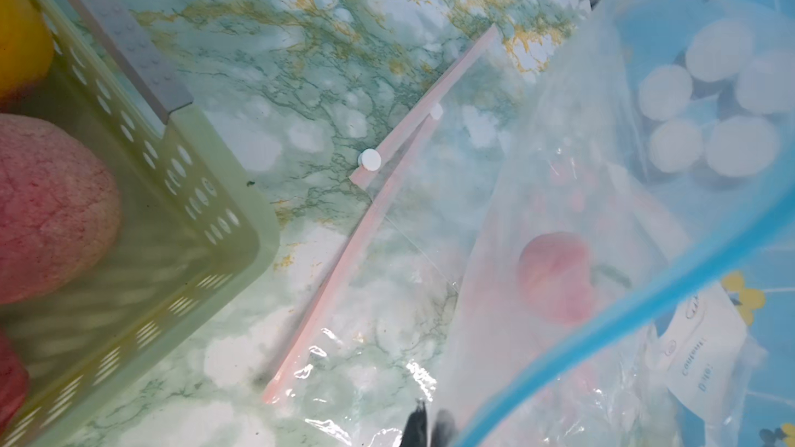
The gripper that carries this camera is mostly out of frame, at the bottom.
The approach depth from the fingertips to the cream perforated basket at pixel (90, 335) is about 7.1 centimeters.
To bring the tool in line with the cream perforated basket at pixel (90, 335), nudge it left.
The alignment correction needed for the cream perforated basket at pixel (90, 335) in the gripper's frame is 15.8 centimeters to the left and 3.5 centimeters down.
